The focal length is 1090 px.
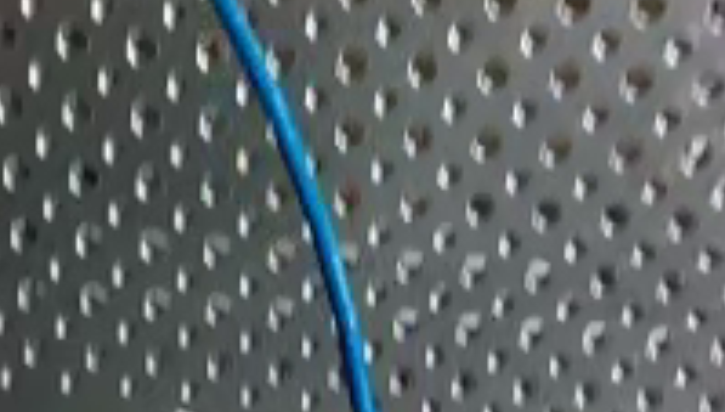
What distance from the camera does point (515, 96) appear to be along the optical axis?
12.35 inches

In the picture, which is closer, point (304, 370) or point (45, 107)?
point (45, 107)

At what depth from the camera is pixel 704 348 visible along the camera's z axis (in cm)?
33.6

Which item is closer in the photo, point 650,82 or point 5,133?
point 650,82

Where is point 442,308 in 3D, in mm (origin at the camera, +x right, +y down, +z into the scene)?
(25, 32, 340)

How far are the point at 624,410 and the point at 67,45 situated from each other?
0.203 m

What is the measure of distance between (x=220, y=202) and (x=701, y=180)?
142mm

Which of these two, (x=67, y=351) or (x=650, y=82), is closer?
(x=650, y=82)

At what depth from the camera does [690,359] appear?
338mm

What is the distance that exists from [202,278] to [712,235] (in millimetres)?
156

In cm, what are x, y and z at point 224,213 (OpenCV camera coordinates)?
(-4.2, 0.2, 33.5)

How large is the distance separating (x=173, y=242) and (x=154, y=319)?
0.091 feet

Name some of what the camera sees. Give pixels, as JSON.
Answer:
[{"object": "blue cable", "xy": [282, 129]}]

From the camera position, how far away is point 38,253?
346 millimetres

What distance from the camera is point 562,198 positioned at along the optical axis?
0.323 meters

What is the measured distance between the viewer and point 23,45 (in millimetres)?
322

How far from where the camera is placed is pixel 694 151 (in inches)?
12.51

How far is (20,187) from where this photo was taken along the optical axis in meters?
0.339
